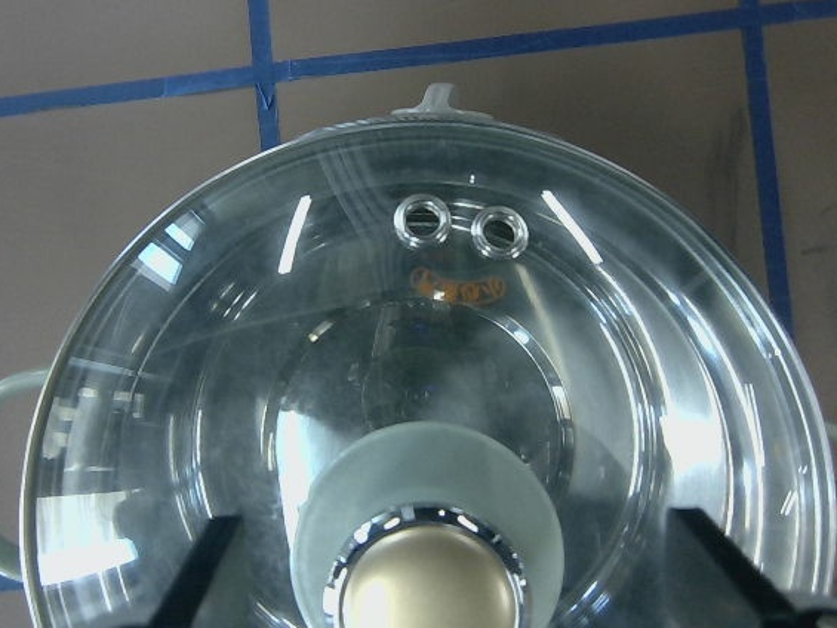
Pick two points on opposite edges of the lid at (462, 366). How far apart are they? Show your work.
True size ≈ 21.5 cm
Edge pixels: (54, 368), (801, 365)
Size in the image = √((801 − 54)² + (368 − 365)²) = 747 px
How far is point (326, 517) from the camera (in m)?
0.162
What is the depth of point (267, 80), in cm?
33.9
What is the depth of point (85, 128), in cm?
34.0
